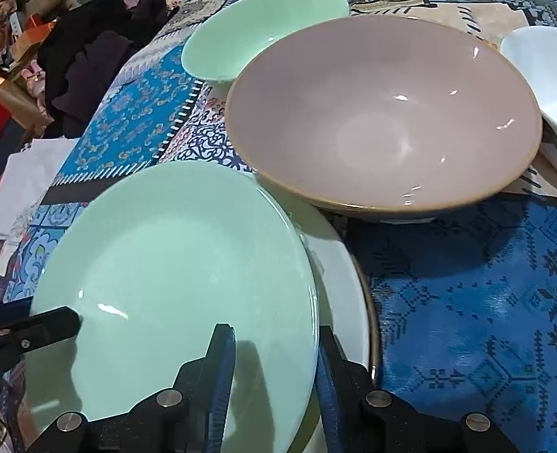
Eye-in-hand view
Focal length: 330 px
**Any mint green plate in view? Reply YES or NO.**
YES

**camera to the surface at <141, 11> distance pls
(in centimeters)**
65.3 cm

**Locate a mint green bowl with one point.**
<256, 28>

